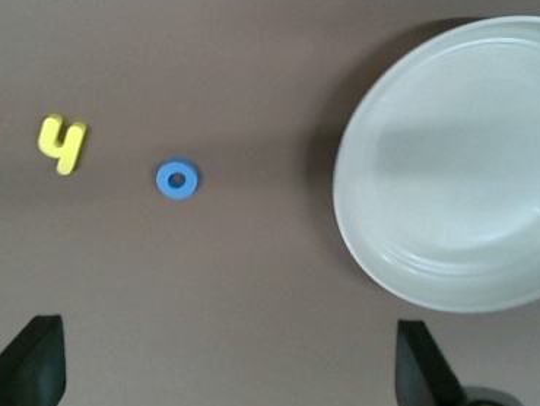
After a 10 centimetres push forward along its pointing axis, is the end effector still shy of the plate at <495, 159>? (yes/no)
yes
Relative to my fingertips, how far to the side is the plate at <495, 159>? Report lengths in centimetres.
15.6 right
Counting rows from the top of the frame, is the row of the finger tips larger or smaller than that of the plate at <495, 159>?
larger
